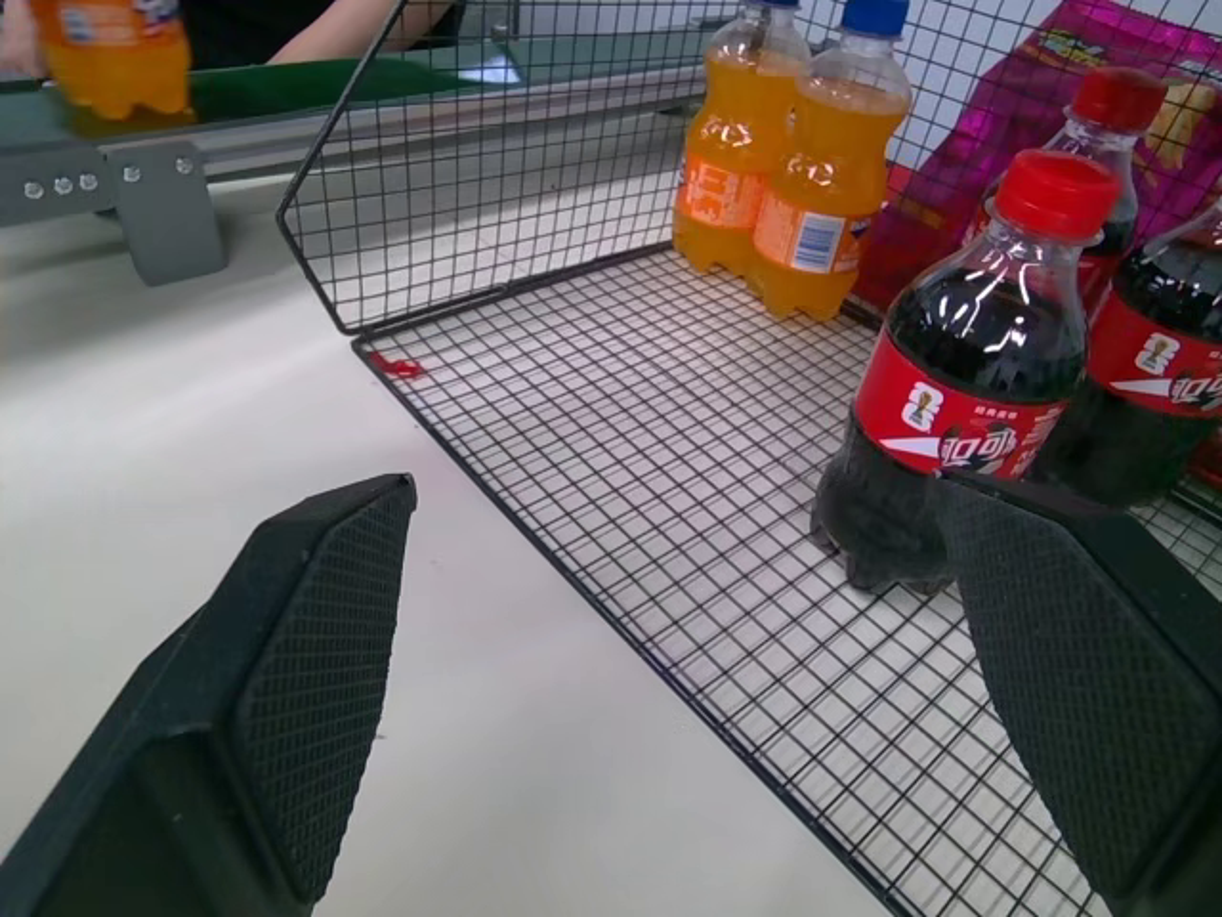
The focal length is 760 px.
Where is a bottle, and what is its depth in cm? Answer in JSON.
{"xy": [978, 362], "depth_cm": 23.1}
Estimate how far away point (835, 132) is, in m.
0.379
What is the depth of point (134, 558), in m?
0.268
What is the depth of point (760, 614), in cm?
28.1
